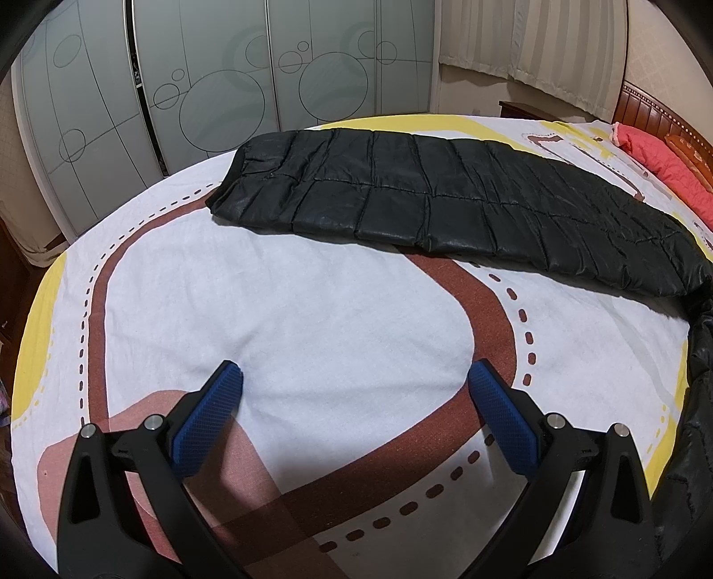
When you look at this picture and think about how far things are from the camera, which would you say is nearer, the surface at (401, 155) or the surface at (212, 332)? Answer in JSON. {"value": "surface at (212, 332)"}
How far is the surface at (522, 245) from where the picture was taken in cm? Answer in JSON. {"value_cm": 12.3}
Now determine: the surface at (444, 362) or the surface at (201, 412), which is farther from the camera? Answer in JSON. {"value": "surface at (444, 362)"}
Tell me the distance from the viewpoint to the surface at (317, 284). Measure in cm. Answer in JSON. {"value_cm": 12.4}
